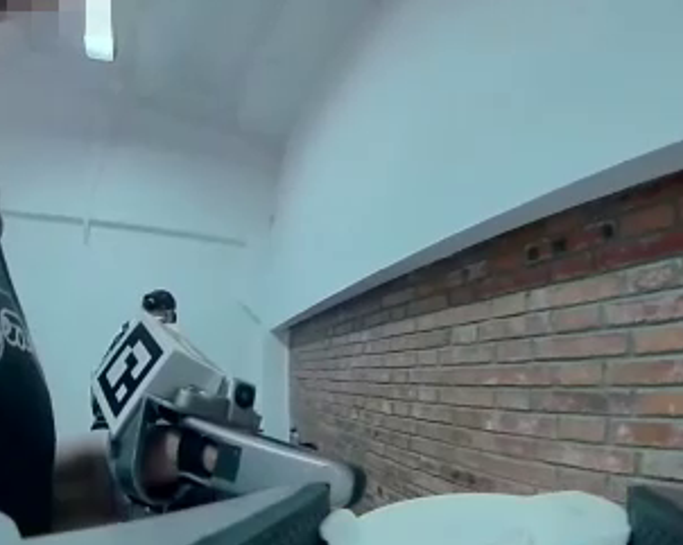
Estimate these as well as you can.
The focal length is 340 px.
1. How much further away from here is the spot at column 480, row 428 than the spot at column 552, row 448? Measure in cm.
21.4 centimetres
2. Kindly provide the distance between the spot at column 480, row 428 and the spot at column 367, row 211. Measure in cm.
82.8 centimetres
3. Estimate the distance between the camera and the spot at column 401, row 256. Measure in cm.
98.5 centimetres
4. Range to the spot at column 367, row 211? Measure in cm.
125.1 centimetres
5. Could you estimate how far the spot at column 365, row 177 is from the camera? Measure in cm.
131.9 centimetres
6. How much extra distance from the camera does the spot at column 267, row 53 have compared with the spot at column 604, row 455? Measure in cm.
177.0 centimetres
